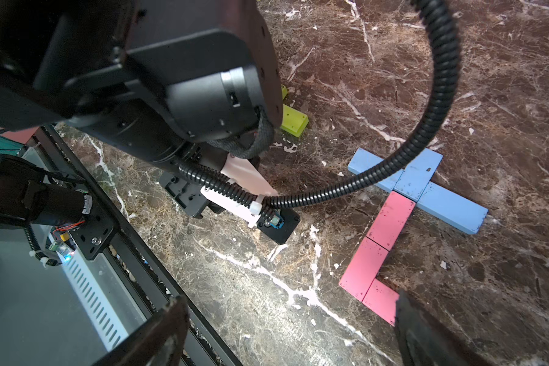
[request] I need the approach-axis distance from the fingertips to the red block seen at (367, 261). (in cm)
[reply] 11.1 cm.
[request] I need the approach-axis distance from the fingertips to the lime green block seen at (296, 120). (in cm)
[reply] 25.3 cm.
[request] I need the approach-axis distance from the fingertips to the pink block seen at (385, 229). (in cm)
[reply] 12.9 cm.
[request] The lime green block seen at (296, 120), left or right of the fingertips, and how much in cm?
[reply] 0.7 cm right.
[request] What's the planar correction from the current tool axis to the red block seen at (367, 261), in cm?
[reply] 8.6 cm right; 8.4 cm down.
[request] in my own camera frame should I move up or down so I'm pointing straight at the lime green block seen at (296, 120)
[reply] Up.
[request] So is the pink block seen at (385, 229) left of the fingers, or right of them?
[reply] Right.
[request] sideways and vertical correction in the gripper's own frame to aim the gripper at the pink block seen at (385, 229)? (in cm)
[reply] 10.8 cm right; 5.7 cm down.
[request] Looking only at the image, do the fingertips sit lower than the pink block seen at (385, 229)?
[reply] Yes.
